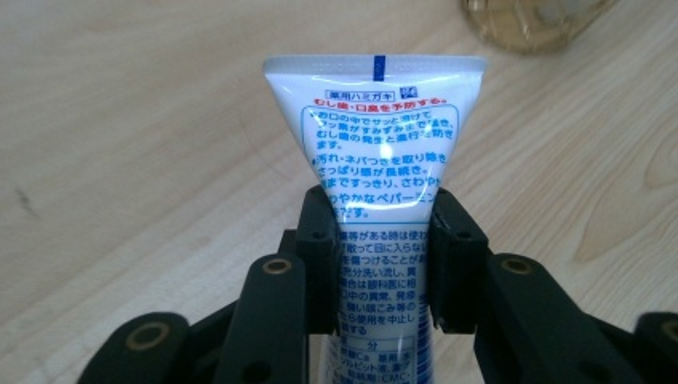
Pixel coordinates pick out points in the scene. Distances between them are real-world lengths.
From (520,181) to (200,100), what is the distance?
16.0cm

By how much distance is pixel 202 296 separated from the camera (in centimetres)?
14.6

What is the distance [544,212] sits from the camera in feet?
0.541

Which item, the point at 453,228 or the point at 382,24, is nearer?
the point at 453,228

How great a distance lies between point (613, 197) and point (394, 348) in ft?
0.500

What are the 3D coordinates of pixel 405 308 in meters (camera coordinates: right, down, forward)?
(0.016, 0.028, 0.085)

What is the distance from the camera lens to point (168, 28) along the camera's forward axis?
0.580ft

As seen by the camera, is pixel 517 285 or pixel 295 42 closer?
pixel 517 285

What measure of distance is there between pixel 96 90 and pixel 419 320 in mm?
178

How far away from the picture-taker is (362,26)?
18.4 centimetres

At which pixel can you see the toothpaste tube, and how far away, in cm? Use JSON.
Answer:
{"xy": [376, 152], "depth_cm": 8.8}

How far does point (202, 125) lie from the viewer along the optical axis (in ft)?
0.541

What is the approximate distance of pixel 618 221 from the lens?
0.166 metres

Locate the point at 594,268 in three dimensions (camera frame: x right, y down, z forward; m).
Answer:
(0.118, 0.035, 0.160)

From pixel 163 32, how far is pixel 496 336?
0.642ft

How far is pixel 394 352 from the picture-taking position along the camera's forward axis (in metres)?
0.084

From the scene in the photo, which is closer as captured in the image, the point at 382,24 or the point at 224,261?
the point at 224,261

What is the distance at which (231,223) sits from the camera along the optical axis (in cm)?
15.4
